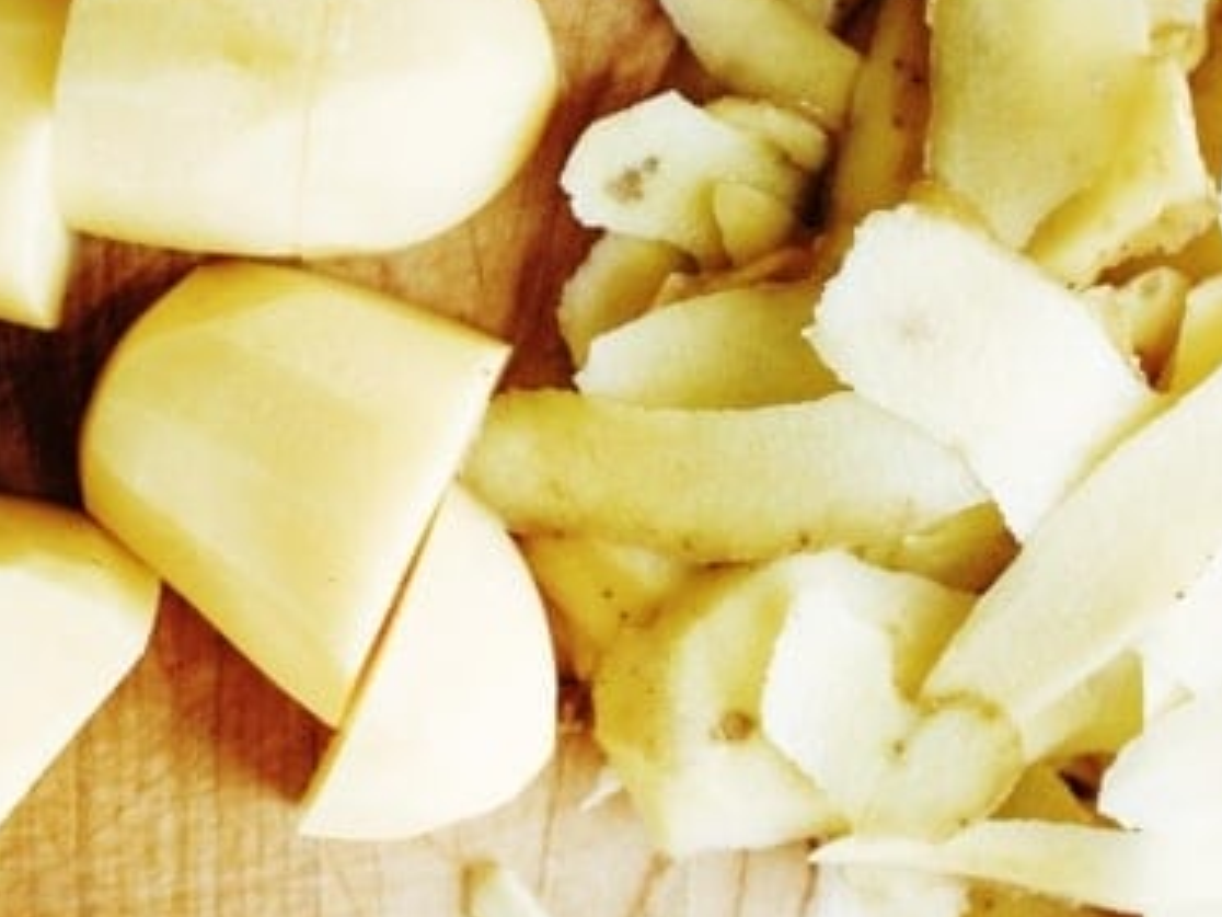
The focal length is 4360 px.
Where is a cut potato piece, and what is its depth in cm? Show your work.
Position in the image: (287, 54)
Edge pixels: (70, 21), (550, 93)
Apparent size = √((550 - 70)² + (93 - 21)²) = 485 px
True size ≈ 5.1 cm
Distance from the camera = focal length × true size / apparent size = 4360 × 5.1 / 485 = 45.8 cm
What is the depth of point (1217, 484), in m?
0.456
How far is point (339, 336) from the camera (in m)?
0.465
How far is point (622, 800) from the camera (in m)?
0.482
